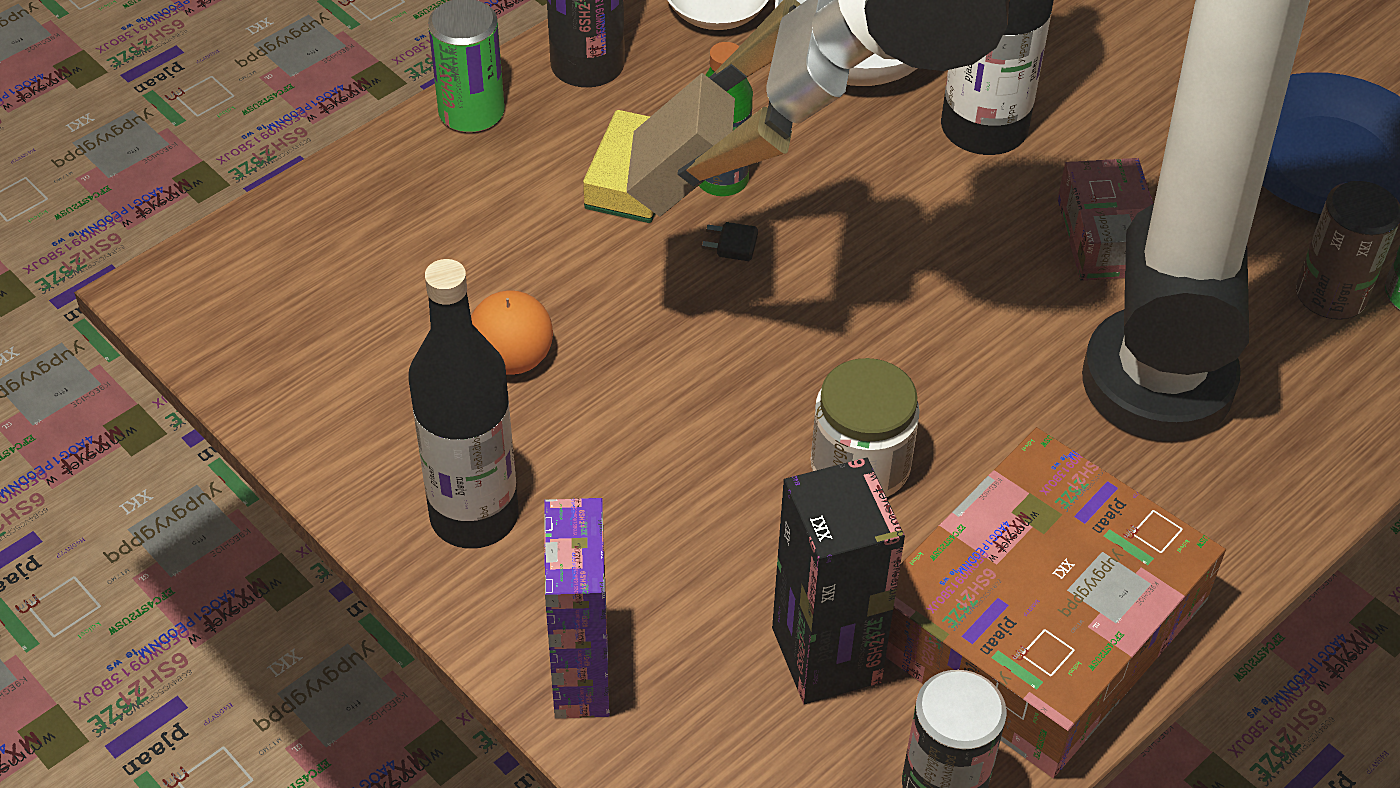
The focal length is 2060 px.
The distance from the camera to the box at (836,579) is 151 cm.
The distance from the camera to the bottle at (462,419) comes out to 160 cm.
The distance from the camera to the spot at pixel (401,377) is 185 cm.
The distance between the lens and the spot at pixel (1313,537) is 175 cm.
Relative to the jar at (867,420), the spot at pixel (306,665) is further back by 89 cm.
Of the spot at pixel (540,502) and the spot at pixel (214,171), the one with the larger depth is the spot at pixel (214,171).
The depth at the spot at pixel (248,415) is 182 cm.
